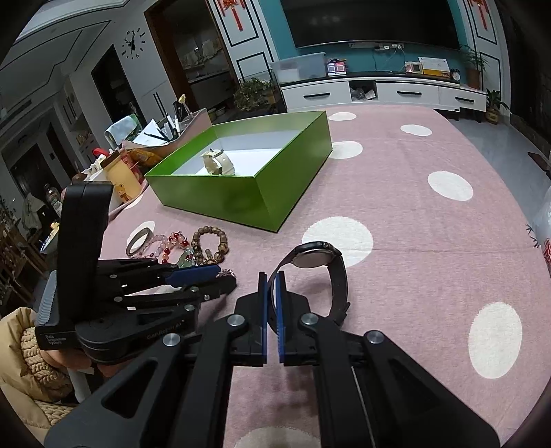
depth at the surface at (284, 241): 23 cm.
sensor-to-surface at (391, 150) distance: 30 cm.
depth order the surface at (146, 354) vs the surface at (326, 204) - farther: The surface at (326, 204).
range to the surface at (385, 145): 32 cm.
